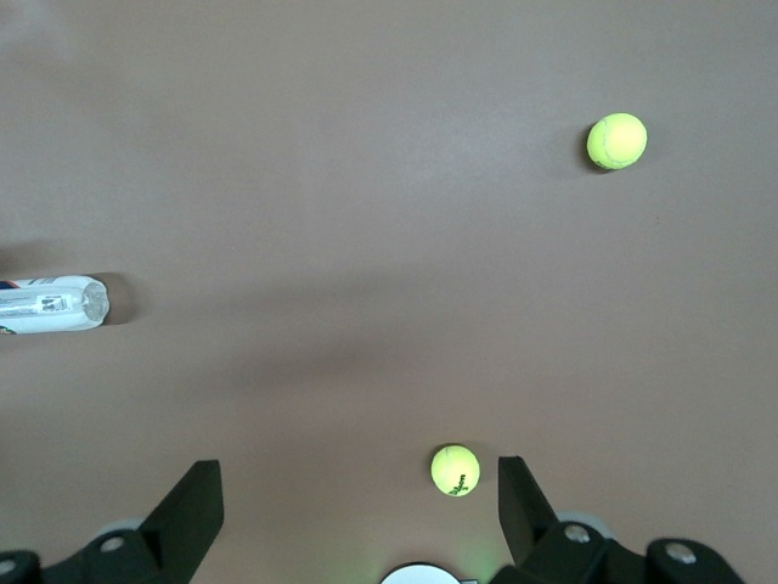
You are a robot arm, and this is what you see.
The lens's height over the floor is 25.4 inches.
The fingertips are 19.5 inches off the floor.
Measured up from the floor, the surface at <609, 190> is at 0.0 inches.
